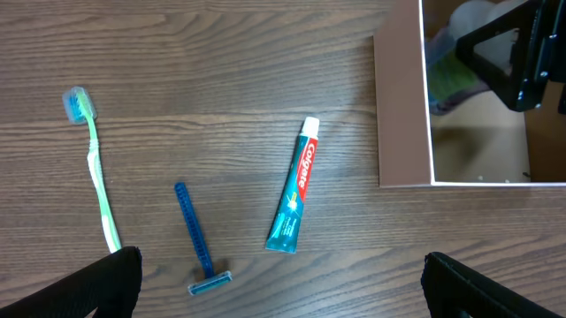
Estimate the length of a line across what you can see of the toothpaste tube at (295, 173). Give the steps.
Actual span ≈ 14.4 cm
Edges: (280, 250), (307, 117)
Span in pixels = sqrt((307 - 280)^2 + (250 - 117)^2) = 136 px
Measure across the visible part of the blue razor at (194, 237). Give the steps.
Actual span ≈ 11.2 cm
Edges: (176, 184), (211, 288)
Span in pixels = sqrt((211 - 176)^2 + (288 - 184)^2) = 110 px
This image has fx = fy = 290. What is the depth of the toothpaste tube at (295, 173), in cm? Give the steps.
Distance from the camera = focal length * actual span / span in pixels = 290 * 14.4 / 136 = 30.7 cm
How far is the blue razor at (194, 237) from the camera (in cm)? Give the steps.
Distance from the camera = focal length * actual span / span in pixels = 290 * 11.2 / 110 = 29.5 cm
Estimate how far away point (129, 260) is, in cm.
8.7
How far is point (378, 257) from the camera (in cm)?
31.5
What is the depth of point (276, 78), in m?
0.33
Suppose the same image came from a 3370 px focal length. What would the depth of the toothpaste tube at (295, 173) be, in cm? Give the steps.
Distance from the camera = focal length * actual span / span in pixels = 3370 * 14.4 / 136 = 356.8 cm
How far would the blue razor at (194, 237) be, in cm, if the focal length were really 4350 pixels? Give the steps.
Distance from the camera = focal length * actual span / span in pixels = 4350 * 11.2 / 110 = 442.9 cm
